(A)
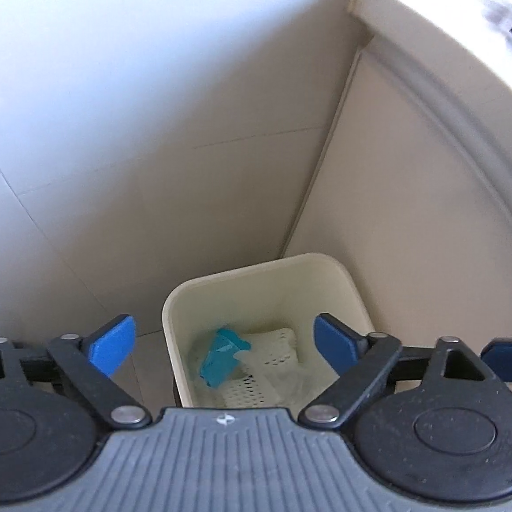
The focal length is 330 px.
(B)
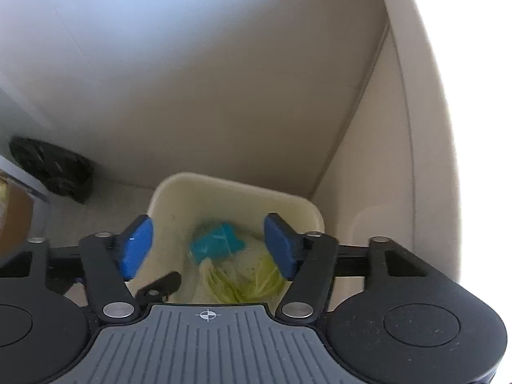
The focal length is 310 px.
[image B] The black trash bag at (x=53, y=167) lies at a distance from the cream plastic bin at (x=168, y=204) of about 0.58 metres.
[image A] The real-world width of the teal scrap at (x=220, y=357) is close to 0.05 metres.
